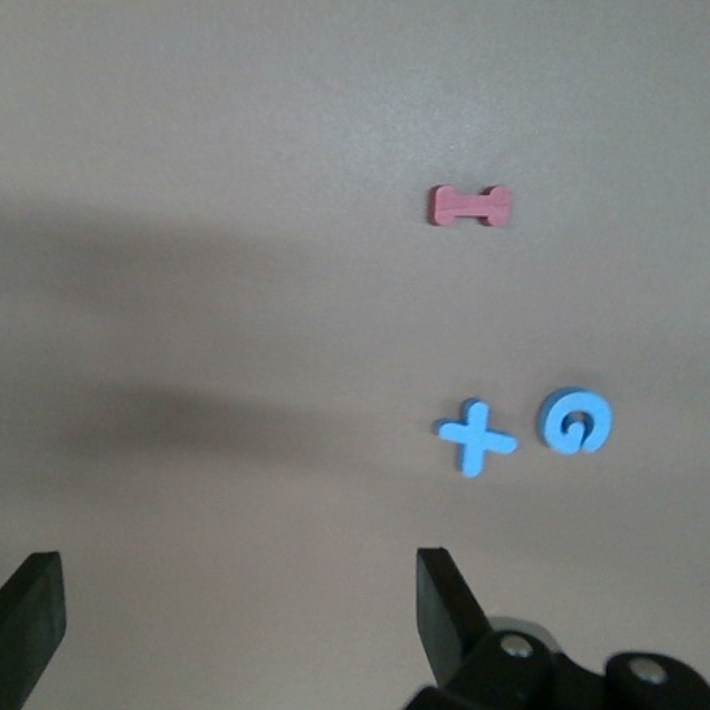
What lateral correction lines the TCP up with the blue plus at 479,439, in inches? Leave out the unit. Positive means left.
-4.1
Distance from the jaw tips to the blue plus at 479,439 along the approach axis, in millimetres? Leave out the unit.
117
